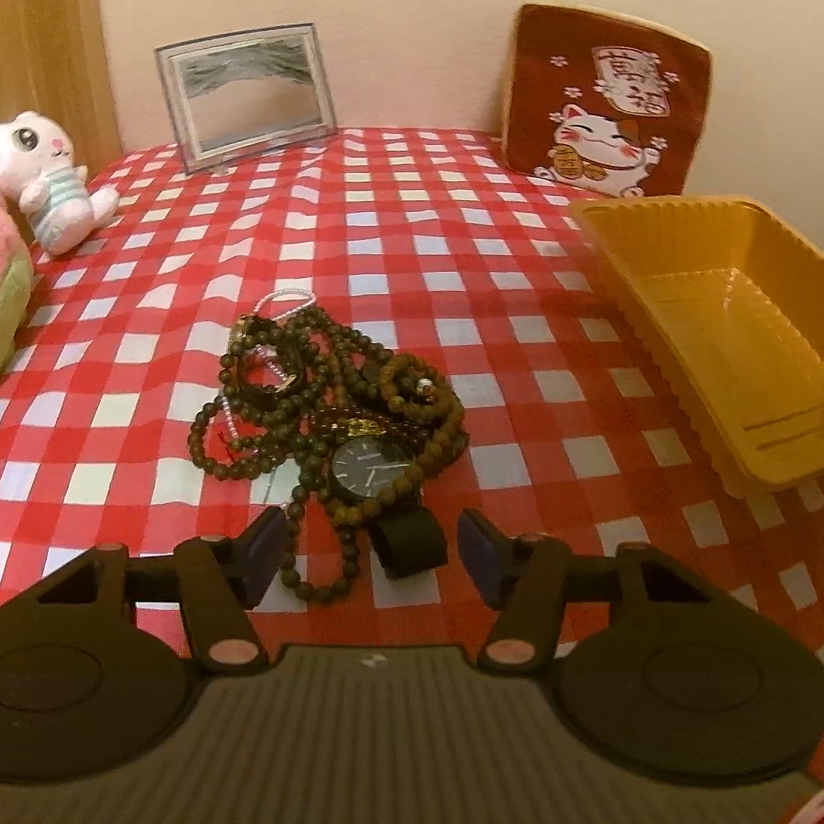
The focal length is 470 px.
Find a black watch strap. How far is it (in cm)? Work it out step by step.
Position in the image: (408, 539)
Edges: (397, 506), (419, 572)
Apparent span = √((419 − 397)² + (572 − 506)²) = 70 px
Physical span ≈ 2.8 cm
Distance = focal length × physical span / apparent span = 470 × 2.8 / 70 = 18.8 cm
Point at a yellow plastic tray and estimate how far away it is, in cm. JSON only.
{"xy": [750, 321], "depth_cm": 28.9}
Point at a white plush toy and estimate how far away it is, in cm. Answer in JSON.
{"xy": [28, 153], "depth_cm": 29.9}
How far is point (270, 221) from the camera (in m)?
0.399
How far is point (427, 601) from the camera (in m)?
0.183
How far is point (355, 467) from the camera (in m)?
0.208
